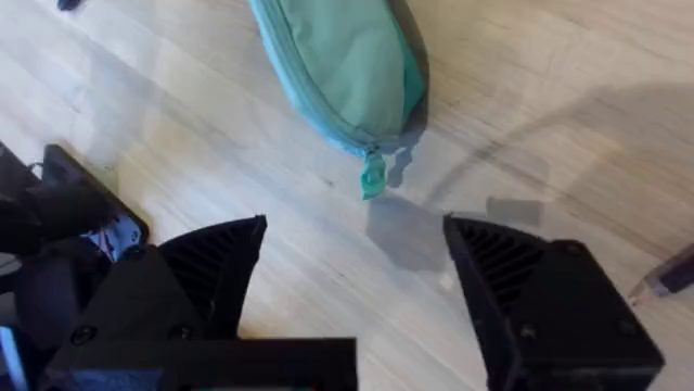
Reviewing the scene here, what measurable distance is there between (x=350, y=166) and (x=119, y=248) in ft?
1.036

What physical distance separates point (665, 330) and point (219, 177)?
35.0 centimetres

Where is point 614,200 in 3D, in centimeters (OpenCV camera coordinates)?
(15.1, 0.6, 22.8)

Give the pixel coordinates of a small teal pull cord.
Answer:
(373, 173)

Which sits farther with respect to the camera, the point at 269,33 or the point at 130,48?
the point at 130,48

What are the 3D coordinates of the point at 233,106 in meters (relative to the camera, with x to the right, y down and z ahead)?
(-0.105, -0.073, 0.352)

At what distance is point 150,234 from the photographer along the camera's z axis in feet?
1.447

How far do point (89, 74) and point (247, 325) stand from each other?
33.0 centimetres

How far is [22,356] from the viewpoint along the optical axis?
1.264 meters

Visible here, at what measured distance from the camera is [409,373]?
12.29 inches

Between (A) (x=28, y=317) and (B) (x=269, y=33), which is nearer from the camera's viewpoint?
(B) (x=269, y=33)

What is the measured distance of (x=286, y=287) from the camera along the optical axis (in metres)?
0.357

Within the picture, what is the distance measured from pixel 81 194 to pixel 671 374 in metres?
0.544

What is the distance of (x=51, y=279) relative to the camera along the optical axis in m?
1.577

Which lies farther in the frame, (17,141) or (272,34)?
(17,141)

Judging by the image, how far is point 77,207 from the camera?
43.8cm

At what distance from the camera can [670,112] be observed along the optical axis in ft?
0.688

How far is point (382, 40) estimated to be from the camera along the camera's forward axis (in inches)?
9.10
